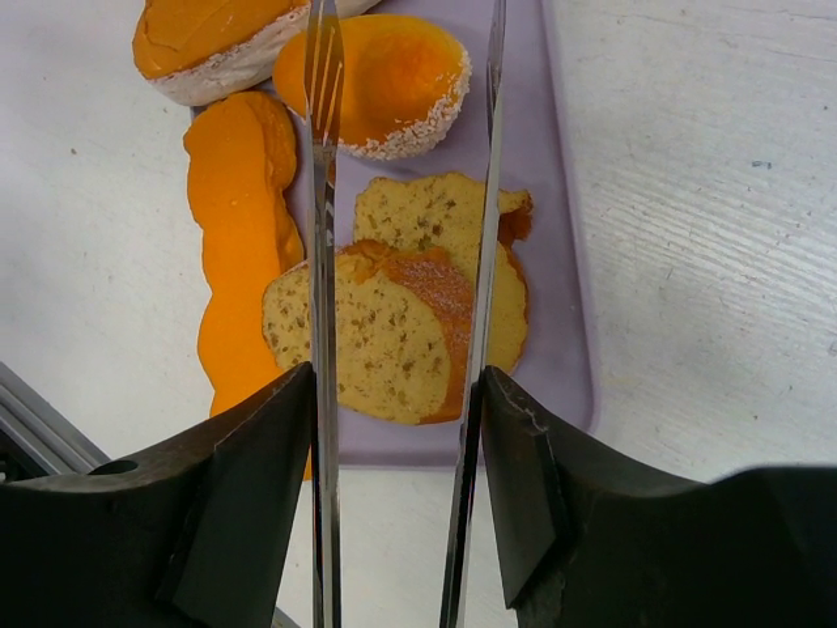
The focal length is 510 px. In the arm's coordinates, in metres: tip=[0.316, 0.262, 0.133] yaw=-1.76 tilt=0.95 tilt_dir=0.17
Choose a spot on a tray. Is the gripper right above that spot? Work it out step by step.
Tray: at (553, 369)
Where the gripper would land: (491, 355)
Offset right in the image ≈ 0.022 m
Offset up in the image ≈ -0.008 m
Image right, in the arm's axes = (cos(yaw), sin(yaw)) = (cos(-1.76), sin(-1.76)) = (-0.188, -0.982)
Image up, in the arm's axes = (-sin(yaw), cos(yaw)) = (0.982, -0.188)
Move = offset right × image right + offset up × image up = 0.022 × (-0.188, -0.982) + (-0.008) × (0.982, -0.188) = (-0.012, -0.020) m
Goal = tip + move = (0.316, 0.262) + (-0.012, -0.020) = (0.304, 0.242) m
Length of the move = √((-0.012)² + (-0.020)²) = 0.023 m
Lined up (within 0.02 m)? 0.023 ≥ 0.02, so no
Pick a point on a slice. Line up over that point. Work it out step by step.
Slice: at (402, 301)
Where the gripper would land: (491, 355)
Offset right in the image ≈ -0.032 m
Offset up in the image ≈ 0.023 m
Image right, in the arm's axes = (cos(yaw), sin(yaw)) = (cos(-1.76), sin(-1.76)) = (-0.188, -0.982)
Image up, in the arm's axes = (-sin(yaw), cos(yaw)) = (0.982, -0.188)
Move = offset right × image right + offset up × image up = -0.032 × (-0.188, -0.982) + 0.023 × (0.982, -0.188) = (0.029, 0.027) m
Goal = tip + move = (0.316, 0.262) + (0.029, 0.027) = (0.345, 0.289) m
Length of the move = √(0.029² + 0.027²) = 0.040 m
Lined up to begin with (within 0.02 m)? 0.040 ≥ 0.02, so no
